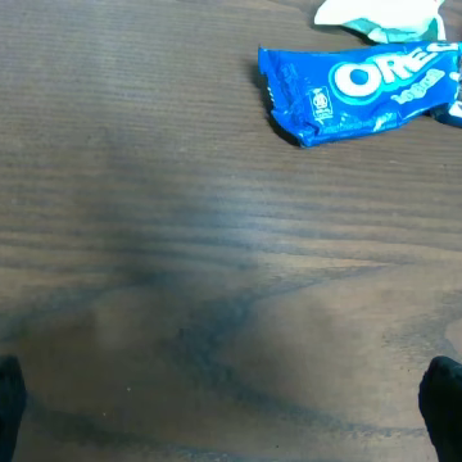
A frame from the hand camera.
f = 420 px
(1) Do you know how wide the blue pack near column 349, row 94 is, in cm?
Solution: around 4.8 centimeters
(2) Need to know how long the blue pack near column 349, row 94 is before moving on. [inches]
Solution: around 4.1 inches
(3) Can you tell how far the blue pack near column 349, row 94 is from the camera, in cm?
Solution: around 21.6 centimeters
